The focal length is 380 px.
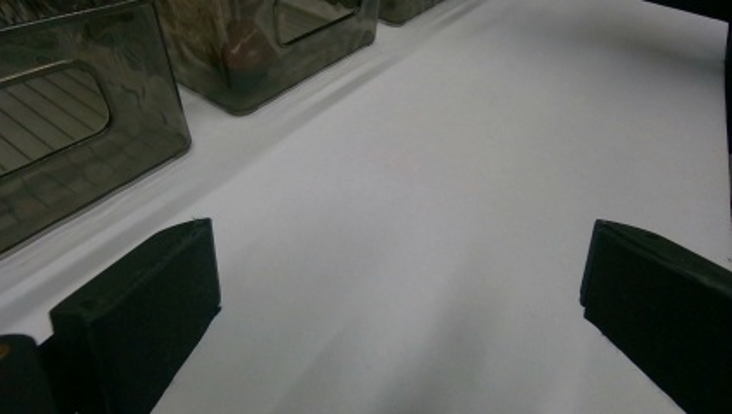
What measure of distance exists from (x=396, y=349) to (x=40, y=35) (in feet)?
0.535

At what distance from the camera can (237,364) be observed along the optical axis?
13.1cm

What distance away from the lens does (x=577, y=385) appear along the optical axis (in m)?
0.137

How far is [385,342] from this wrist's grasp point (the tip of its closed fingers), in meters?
0.051

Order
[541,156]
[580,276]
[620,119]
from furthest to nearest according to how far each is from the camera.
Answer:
1. [620,119]
2. [541,156]
3. [580,276]

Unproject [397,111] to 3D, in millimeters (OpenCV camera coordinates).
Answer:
(21, -63, 245)

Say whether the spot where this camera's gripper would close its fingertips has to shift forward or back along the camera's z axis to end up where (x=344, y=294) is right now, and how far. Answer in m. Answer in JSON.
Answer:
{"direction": "forward", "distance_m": 0.040}

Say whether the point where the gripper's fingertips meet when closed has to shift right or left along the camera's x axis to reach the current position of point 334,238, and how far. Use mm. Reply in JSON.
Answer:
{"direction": "left", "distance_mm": 24}

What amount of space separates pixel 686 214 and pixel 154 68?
27.9cm

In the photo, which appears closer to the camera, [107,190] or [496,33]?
[107,190]

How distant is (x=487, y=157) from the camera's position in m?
0.221

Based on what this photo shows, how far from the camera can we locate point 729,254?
188 millimetres

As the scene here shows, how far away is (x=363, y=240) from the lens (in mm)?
172

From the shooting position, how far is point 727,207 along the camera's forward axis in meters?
0.212

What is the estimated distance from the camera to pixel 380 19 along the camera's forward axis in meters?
0.335

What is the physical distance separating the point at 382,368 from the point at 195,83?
19.4 centimetres

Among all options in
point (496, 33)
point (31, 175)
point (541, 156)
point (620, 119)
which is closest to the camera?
point (31, 175)

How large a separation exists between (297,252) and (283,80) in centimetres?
12.4

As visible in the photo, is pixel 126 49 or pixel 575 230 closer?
pixel 126 49

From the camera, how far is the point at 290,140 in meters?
0.215

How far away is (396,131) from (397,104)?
0.031 metres

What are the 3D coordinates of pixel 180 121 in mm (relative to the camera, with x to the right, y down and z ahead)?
(-93, -43, 186)

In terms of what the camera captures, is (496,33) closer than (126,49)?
No

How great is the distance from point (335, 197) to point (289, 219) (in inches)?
1.05

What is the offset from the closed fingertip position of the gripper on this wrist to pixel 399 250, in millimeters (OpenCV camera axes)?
(6, 12, 57)

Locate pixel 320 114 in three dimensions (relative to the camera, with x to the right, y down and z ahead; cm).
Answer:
(-2.9, -5.8, 23.5)

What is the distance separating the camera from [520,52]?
32.1cm
